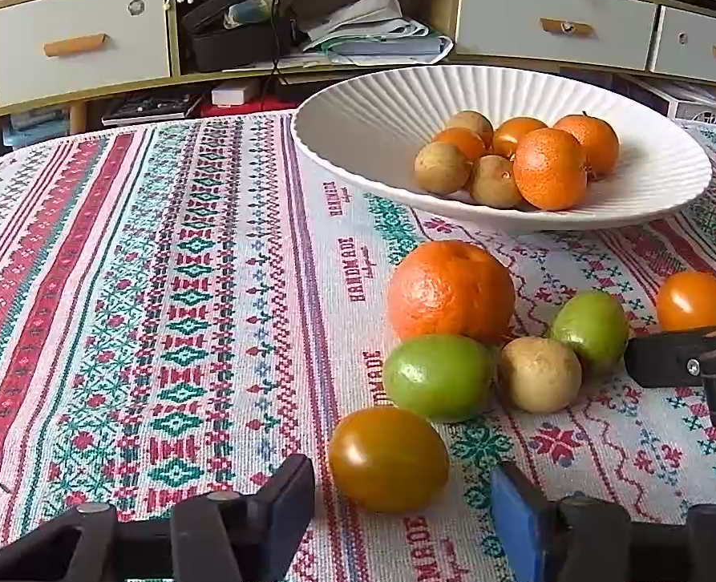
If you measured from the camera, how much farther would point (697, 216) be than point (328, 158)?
About 0.040 metres
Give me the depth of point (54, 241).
About 0.278 metres
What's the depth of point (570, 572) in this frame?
About 0.072 metres
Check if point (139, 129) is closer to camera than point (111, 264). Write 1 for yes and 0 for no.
0
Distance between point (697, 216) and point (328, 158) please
About 0.212 metres
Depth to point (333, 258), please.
About 0.254 metres
